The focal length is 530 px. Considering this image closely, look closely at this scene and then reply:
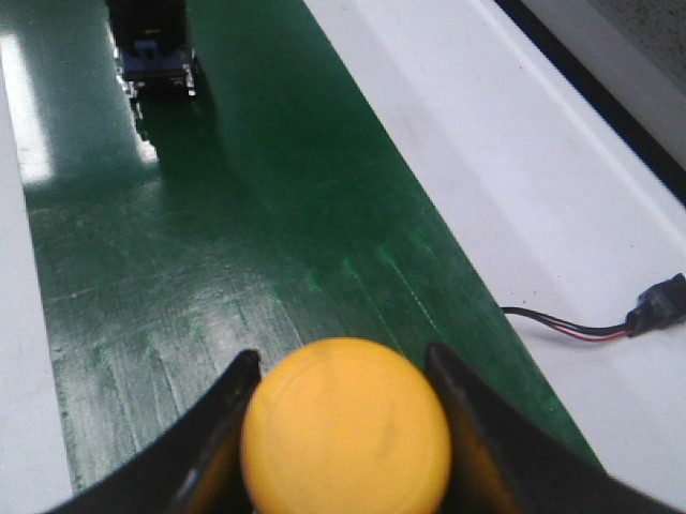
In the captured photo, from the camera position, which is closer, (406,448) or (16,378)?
(406,448)

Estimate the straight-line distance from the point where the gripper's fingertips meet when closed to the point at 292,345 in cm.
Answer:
6.6

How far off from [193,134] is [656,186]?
0.270 meters

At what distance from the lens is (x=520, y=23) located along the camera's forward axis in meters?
0.397

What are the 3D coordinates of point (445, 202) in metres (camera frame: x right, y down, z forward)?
(0.060, -0.024, 0.299)

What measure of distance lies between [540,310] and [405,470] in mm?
206

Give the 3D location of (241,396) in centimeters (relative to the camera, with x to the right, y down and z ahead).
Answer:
(-1.7, 2.6, 9.1)

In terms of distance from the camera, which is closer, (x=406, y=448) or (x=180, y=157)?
(x=406, y=448)

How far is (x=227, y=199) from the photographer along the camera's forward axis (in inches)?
8.32

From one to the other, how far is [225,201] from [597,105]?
27.1cm

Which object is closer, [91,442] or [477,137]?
[91,442]

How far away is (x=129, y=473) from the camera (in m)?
0.070

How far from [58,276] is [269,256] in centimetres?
7.4

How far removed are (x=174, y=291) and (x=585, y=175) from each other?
0.834ft

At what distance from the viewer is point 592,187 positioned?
0.316 m

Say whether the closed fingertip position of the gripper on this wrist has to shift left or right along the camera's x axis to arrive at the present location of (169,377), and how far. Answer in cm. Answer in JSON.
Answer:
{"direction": "left", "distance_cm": 5.8}

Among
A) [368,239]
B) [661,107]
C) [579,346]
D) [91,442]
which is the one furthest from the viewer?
[661,107]

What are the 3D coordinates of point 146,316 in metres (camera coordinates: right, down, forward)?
(-0.067, 0.025, 0.182)

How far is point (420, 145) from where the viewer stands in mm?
323

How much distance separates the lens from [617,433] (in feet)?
0.778

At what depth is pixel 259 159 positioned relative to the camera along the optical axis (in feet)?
0.733

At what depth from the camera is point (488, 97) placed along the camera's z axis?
35.2 centimetres

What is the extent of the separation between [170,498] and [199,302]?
0.126 m

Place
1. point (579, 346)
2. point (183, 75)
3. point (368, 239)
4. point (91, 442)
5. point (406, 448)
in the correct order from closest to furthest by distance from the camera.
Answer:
point (406, 448), point (91, 442), point (368, 239), point (183, 75), point (579, 346)

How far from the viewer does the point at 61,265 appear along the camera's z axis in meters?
0.191

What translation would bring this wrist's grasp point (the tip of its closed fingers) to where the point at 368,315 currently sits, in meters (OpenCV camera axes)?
(0.007, -0.007, 0.071)

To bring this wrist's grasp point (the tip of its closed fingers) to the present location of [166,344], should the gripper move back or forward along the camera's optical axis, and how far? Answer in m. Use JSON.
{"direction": "forward", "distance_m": 0.061}
